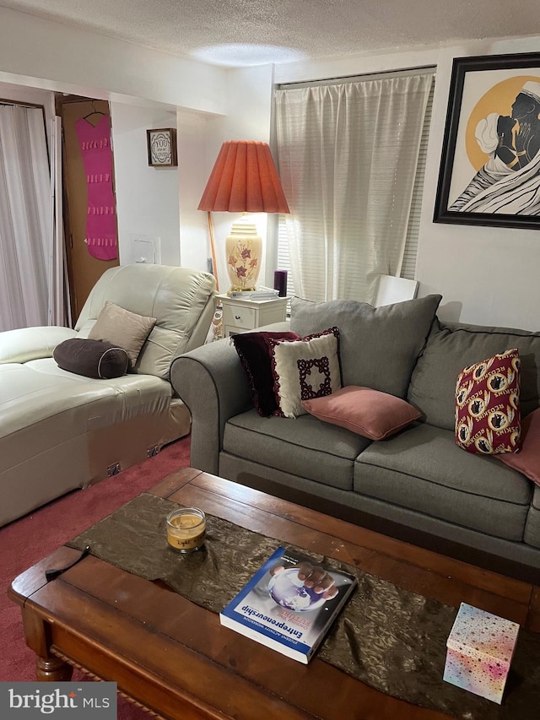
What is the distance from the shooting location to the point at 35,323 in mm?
4559

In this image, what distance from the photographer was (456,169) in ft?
9.21

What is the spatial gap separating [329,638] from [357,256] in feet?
8.25

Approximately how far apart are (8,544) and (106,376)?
3.07 feet

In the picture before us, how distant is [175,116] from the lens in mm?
3523

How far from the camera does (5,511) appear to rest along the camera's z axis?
2.29m

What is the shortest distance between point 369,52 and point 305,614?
9.66ft

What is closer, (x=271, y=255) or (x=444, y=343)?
(x=444, y=343)

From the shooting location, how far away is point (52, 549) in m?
2.18

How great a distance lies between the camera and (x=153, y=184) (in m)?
3.73

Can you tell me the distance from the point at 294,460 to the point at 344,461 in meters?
0.22

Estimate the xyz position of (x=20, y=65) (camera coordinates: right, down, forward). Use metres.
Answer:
(-1.17, -1.38, 2.49)

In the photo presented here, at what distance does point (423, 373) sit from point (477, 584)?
47.6 inches

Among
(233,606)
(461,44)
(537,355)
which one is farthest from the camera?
(461,44)

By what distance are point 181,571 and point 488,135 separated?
8.19ft

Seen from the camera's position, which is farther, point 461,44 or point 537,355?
point 461,44

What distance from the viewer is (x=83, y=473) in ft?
8.51

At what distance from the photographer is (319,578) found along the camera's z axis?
1.38m

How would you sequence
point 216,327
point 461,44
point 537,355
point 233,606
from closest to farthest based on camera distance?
point 233,606, point 537,355, point 461,44, point 216,327

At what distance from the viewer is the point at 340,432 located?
7.47 feet

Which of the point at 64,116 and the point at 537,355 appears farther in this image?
the point at 64,116

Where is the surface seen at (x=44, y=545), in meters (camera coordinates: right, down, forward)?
(-0.93, 0.77, 2.20)

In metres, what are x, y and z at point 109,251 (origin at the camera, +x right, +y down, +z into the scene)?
(-1.27, -0.86, 4.21)
